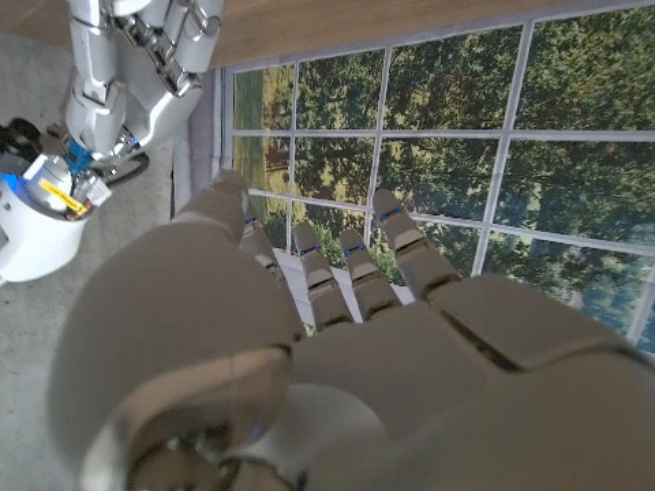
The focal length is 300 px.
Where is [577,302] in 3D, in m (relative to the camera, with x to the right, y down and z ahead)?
(0.362, 0.077, 0.476)

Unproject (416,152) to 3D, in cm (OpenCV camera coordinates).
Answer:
(15.2, -14.9, 54.9)

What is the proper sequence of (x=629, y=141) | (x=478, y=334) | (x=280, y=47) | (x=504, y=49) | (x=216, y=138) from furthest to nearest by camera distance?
(x=216, y=138) > (x=280, y=47) > (x=504, y=49) > (x=629, y=141) > (x=478, y=334)

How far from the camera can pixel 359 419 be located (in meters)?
0.056

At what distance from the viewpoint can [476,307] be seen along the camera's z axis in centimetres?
7.1

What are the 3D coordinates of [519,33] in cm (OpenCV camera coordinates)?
(26.4, -27.2, 45.6)

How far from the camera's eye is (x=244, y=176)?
0.767 m

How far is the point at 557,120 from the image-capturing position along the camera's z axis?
45.3 cm

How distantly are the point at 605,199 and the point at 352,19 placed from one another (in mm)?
430

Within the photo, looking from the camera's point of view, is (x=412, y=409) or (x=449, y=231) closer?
(x=412, y=409)

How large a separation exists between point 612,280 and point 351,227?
396 mm

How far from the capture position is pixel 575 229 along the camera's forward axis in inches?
18.27

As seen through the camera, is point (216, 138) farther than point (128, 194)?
No

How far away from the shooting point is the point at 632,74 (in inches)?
16.26

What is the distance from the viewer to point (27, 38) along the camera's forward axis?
0.650m

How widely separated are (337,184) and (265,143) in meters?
0.216

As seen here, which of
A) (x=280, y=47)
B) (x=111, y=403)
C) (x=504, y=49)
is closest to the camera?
(x=111, y=403)

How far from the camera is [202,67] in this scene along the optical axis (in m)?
0.225

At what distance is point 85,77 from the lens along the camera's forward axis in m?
0.170

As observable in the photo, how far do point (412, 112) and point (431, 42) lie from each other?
0.097m

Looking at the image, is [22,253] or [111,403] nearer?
[111,403]

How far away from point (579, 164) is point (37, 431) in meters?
1.370

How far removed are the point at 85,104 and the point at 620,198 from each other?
0.594m
